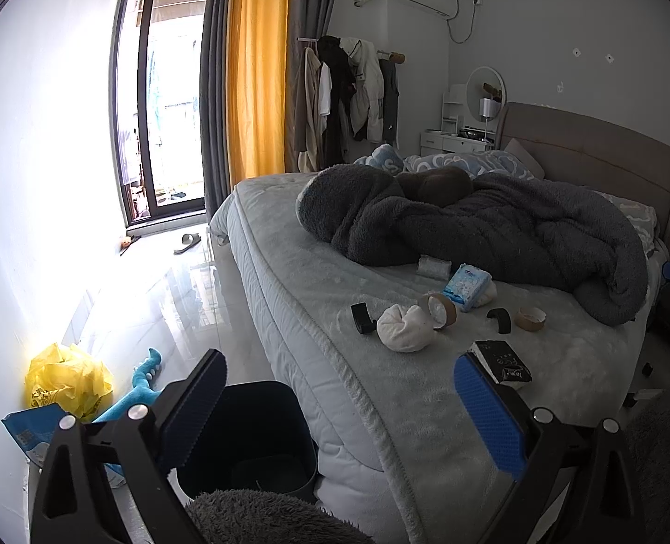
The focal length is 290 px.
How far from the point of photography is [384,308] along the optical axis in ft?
1.307

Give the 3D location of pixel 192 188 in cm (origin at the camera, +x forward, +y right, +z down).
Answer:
(212.5, -119.8, -70.0)

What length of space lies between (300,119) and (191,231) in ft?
3.614

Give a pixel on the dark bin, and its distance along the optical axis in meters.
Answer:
(248, 435), 0.510 meters

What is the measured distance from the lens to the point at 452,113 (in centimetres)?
231.3

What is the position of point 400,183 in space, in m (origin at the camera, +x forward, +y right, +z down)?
(0.656, 0.157, -0.214)

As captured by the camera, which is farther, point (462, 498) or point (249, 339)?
point (249, 339)

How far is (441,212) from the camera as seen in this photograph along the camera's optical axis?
53.2 centimetres

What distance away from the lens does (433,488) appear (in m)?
0.186

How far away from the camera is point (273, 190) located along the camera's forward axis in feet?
3.251

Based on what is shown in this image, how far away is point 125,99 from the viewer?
145.7 centimetres

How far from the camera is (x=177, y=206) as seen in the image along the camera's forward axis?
2089mm

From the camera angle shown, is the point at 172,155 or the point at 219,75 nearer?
the point at 219,75

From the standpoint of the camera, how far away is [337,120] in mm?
1787

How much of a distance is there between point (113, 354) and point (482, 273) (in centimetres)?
120.6

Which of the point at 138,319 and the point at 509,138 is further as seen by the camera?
the point at 509,138

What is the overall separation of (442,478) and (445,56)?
10.600 feet

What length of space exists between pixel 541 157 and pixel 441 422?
6.898 feet
